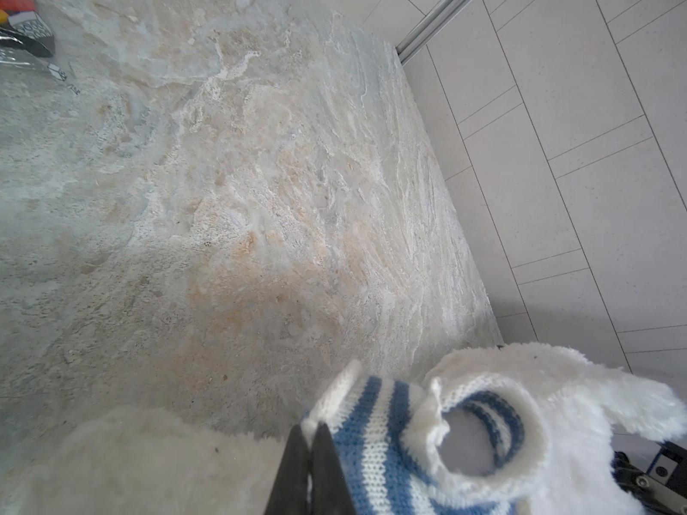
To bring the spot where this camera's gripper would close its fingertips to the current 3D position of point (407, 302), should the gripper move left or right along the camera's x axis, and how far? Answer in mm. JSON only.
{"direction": "right", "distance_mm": 103}

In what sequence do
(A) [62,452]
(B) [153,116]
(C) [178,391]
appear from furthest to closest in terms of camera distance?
1. (B) [153,116]
2. (C) [178,391]
3. (A) [62,452]

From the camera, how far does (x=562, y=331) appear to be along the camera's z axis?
66.2 centimetres

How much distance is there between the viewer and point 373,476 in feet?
0.30

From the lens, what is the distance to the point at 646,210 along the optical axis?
1.876 feet

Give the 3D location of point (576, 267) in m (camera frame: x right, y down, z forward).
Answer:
(0.456, 0.021, 0.634)

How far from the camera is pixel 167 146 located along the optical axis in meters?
0.24

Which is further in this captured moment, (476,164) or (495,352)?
(476,164)

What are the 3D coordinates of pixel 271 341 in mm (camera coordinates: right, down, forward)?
(-69, 74, 259)

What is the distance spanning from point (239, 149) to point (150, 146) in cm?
8.8

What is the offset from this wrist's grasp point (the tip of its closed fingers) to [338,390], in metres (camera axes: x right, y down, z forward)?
(0.010, -0.009, 0.015)

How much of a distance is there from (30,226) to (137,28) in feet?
0.67

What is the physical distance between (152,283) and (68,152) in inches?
4.14

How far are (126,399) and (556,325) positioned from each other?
30.40 inches

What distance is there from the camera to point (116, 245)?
7.54 inches

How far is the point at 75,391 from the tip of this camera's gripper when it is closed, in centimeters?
16.5

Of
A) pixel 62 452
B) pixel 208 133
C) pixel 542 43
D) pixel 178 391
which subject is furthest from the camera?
pixel 542 43

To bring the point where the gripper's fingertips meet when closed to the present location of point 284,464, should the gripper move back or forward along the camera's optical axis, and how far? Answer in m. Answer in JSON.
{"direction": "back", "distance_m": 0.020}

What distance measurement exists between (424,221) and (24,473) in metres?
0.56

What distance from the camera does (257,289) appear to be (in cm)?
26.5

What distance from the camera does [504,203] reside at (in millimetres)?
693

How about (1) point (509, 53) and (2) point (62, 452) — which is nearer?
(2) point (62, 452)

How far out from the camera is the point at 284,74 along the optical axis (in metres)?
0.39

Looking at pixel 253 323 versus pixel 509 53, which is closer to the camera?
pixel 253 323

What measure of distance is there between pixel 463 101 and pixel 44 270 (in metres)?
0.79

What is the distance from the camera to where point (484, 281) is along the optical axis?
73.6cm

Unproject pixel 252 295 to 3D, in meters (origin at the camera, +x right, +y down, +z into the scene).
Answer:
(-0.087, 0.034, 0.259)
